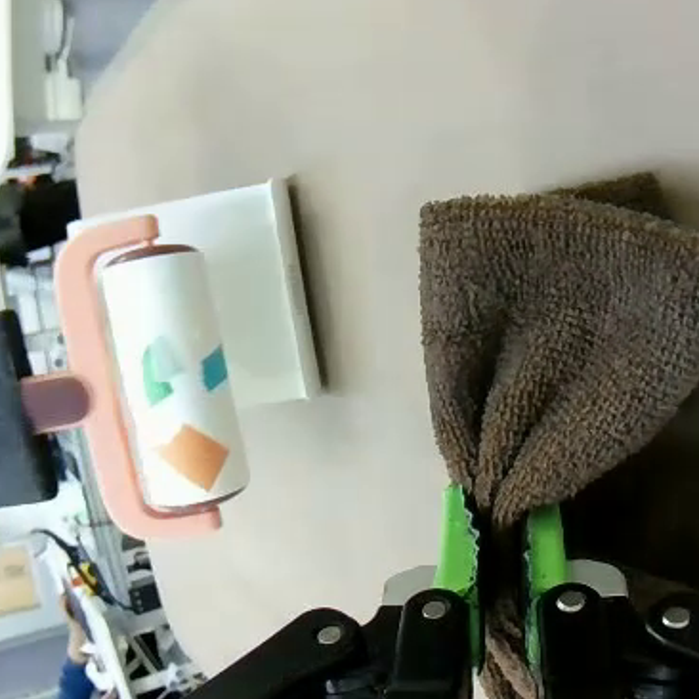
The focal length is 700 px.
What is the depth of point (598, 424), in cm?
12.8
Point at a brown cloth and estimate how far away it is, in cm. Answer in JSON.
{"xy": [577, 310], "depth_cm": 13.5}
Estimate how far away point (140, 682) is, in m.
1.943
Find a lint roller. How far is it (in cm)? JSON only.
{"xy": [140, 325], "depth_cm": 25.7}
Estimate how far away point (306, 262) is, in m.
0.326
